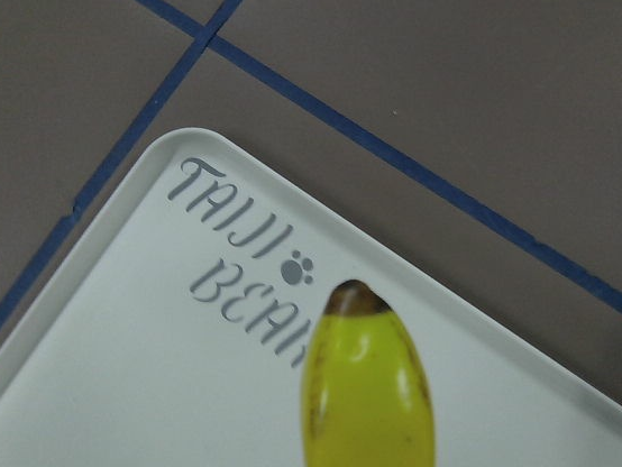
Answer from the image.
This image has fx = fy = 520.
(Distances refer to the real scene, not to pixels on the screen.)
**Question:** Give me the direct distance from the spot at column 529, row 33 to the spot at column 227, row 384. A rough figure will do.
**Answer:** roughly 11 in

**Question:** Estimate the distance from the camera to the spot at column 477, row 388. A rough figure will do.
**Answer:** roughly 11 in

**Question:** Work out how far the spot at column 477, row 388 is from the spot at column 307, row 183. A rough figure will do.
**Answer:** roughly 6 in

**Question:** Distance between the spot at column 63, row 81 and the spot at column 285, row 313 please
A rough figure will do.
**Answer:** roughly 8 in

**Question:** How far does the camera sit from the spot at column 63, row 81? A rough figure will do.
**Answer:** roughly 13 in

**Question:** In terms of depth, which comes first from the camera: the spot at column 529, row 33 or the spot at column 349, row 324?
**Answer:** the spot at column 349, row 324

**Question:** What's the depth of the spot at column 285, row 313 in this frame? A rough figure will do.
**Answer:** roughly 12 in

**Question:** How far away does the spot at column 227, row 384 sit from the point where this was shot? A rough figure will do.
**Answer:** roughly 12 in

